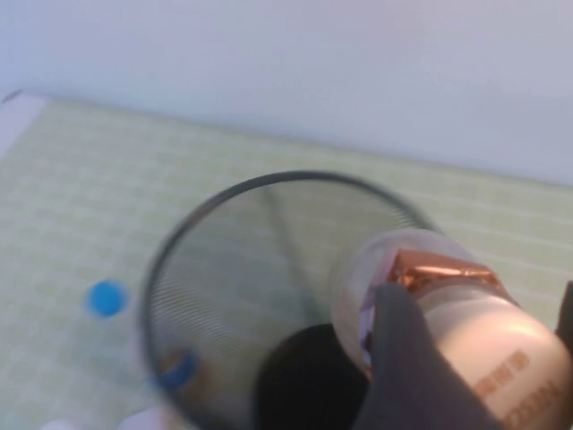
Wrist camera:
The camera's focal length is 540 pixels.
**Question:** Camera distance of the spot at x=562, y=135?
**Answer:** Maybe 66.3 centimetres.

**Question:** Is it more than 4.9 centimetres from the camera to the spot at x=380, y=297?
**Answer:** Yes.

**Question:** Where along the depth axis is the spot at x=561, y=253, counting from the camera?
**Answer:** Looks like 66.2 centimetres.

